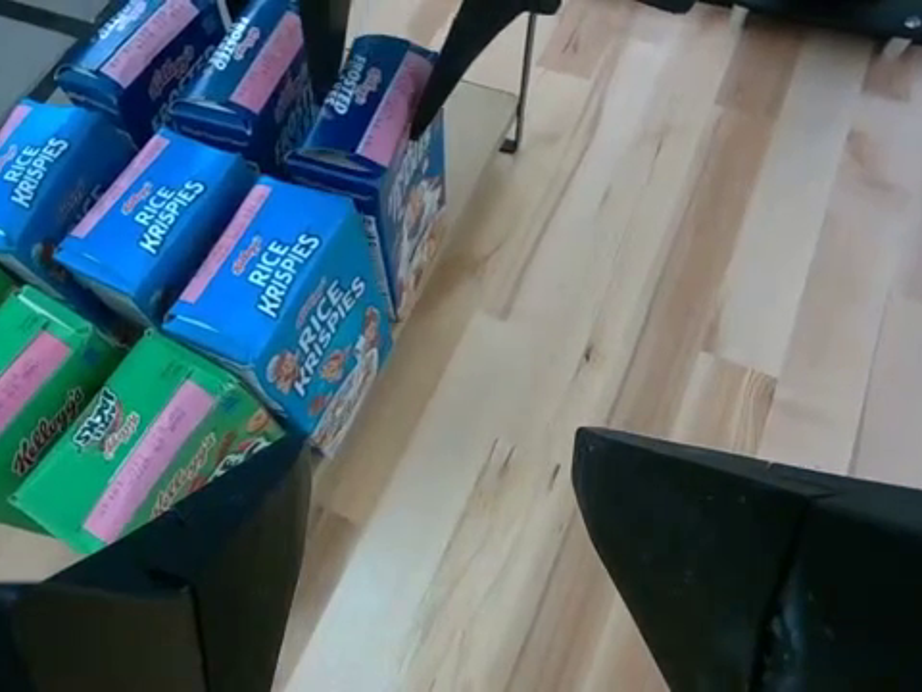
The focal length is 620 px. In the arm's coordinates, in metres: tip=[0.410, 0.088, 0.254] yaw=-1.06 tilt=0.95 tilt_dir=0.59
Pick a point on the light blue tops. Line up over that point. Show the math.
Light blue tops: at (266, 275)
Going straight down, the gripper lands at: (459, 661)
Gap right in the picture ≈ -0.057 m
Gap up in the picture ≈ 0.096 m
Picture right, in the arm's axes = (cos(yaw), sin(yaw)) = (cos(-1.06), sin(-1.06)) = (0.489, -0.872)
Picture up, in the arm's axes = (-sin(yaw), cos(yaw)) = (0.872, 0.489)
Move = gap right × picture right + gap up × picture up = -0.057 × (0.489, -0.872) + 0.096 × (0.872, 0.489) = (0.056, 0.097) m
Target = tip + move = (0.410, 0.088) + (0.056, 0.097) = (0.466, 0.185) m
Distance to move = √(0.056² + 0.097²) = 0.112 m
Lined up before the move (within 0.02 m)? 0.112 ≥ 0.02, so no
